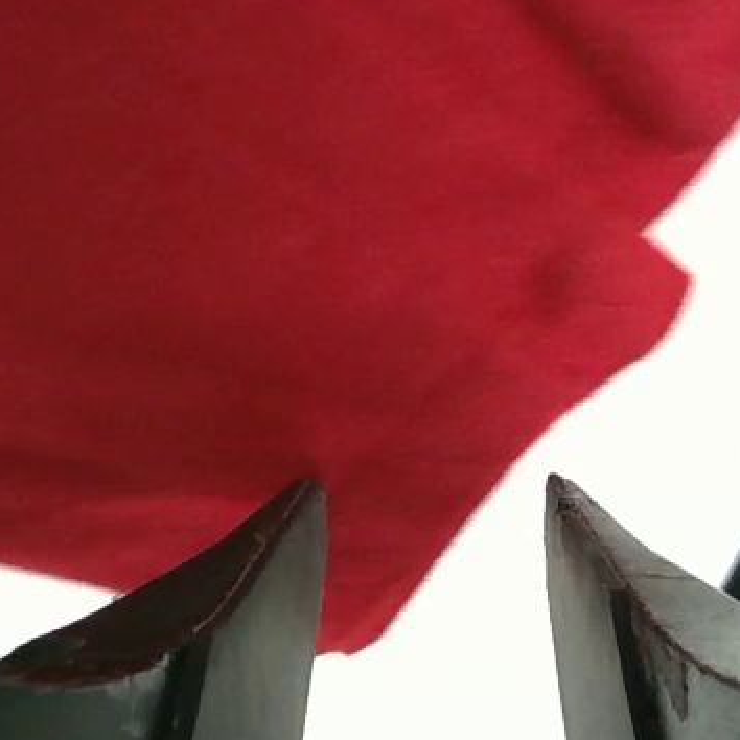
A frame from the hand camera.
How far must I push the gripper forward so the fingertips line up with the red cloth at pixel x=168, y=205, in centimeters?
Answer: 1.4 cm
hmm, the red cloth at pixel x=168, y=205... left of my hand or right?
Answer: left
